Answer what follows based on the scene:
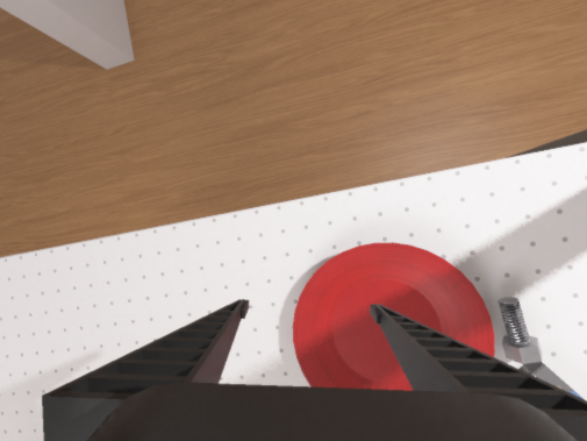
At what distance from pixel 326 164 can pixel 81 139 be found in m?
1.080

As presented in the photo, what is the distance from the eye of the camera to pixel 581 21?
909 mm

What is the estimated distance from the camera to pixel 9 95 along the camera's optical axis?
53.38 inches

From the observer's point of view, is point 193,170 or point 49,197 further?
point 49,197

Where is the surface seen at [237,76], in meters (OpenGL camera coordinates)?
(-0.216, 0.560, -1.135)

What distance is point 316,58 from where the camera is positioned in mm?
1073

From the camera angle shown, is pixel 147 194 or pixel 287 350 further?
pixel 147 194

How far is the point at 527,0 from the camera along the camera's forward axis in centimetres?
93.7

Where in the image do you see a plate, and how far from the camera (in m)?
(395,283), 0.359 m

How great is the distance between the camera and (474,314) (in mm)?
329

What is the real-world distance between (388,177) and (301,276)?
76.1 centimetres

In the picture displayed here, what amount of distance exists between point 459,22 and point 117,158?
139.2 cm

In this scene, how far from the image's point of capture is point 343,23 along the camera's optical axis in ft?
3.447

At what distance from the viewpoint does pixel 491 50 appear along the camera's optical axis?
961mm

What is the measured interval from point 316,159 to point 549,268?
828 mm

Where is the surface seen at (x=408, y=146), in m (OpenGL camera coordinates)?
(0.401, 0.259, -1.019)

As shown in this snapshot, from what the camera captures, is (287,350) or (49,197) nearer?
(287,350)

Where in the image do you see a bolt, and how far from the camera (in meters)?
(517, 334), 0.317 meters

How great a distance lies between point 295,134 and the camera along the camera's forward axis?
3.597 ft
